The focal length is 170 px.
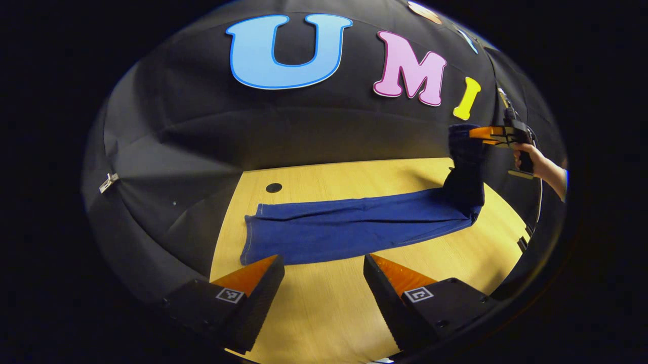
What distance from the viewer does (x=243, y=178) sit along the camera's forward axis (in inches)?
22.12

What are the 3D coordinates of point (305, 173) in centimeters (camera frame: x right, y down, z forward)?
(-6.8, -4.6, 58.9)

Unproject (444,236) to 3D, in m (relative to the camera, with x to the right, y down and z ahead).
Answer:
(0.318, 0.155, 0.320)

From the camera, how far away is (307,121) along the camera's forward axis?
45.7 cm

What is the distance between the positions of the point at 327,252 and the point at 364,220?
0.435 feet

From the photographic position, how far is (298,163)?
59.7 cm

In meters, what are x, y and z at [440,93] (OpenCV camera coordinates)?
(0.460, -0.408, 0.414)

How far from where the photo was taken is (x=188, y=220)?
436 millimetres

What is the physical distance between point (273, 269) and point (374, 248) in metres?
0.264

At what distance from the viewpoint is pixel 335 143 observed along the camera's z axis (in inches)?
21.58

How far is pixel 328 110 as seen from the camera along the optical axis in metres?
0.440

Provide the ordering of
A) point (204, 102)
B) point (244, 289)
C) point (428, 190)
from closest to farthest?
point (244, 289) → point (204, 102) → point (428, 190)

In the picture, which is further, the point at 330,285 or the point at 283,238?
the point at 283,238

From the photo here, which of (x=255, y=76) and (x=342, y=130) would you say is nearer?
(x=255, y=76)

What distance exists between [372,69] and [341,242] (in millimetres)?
539

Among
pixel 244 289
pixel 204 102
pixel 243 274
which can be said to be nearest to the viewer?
pixel 244 289

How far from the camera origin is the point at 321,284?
0.814 ft

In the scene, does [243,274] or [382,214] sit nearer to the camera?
[243,274]

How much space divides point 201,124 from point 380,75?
0.575m

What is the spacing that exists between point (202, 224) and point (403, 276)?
670 mm

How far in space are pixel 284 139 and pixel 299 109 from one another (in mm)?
126

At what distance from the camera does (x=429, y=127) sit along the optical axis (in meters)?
0.542

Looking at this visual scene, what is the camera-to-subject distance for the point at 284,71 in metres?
0.309
